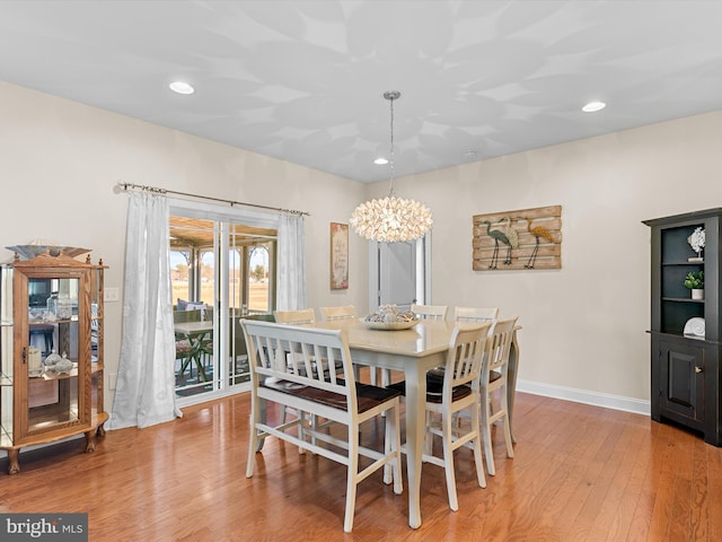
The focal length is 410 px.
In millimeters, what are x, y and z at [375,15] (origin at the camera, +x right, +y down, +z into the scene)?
(77, -1394, 2215)

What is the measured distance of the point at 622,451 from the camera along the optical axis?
300 centimetres

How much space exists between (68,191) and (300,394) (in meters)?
2.52

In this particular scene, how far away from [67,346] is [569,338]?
14.9 feet

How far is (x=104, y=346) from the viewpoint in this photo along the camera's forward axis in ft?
11.3

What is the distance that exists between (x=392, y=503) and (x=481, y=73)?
111 inches

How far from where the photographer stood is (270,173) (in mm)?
4797

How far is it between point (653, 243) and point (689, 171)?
71 centimetres

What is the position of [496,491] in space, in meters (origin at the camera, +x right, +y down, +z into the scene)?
(0.82, 1.32, 2.44)

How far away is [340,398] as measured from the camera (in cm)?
239

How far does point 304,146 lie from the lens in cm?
439

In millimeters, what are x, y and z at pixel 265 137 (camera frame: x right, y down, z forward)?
(-968, -1357, 4121)

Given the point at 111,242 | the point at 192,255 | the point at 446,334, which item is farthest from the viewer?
the point at 192,255

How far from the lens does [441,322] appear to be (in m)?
3.61

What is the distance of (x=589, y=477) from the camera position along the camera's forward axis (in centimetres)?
261

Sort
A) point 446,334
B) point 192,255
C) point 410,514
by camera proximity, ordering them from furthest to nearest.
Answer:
point 192,255 → point 446,334 → point 410,514

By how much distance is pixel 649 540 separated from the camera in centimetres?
199

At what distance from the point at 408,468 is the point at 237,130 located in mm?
3322

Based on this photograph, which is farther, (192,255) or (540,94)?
(192,255)

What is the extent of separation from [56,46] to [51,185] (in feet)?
3.63

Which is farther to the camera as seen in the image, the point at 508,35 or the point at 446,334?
the point at 446,334

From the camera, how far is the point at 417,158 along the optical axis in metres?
4.82

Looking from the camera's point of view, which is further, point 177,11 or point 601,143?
point 601,143
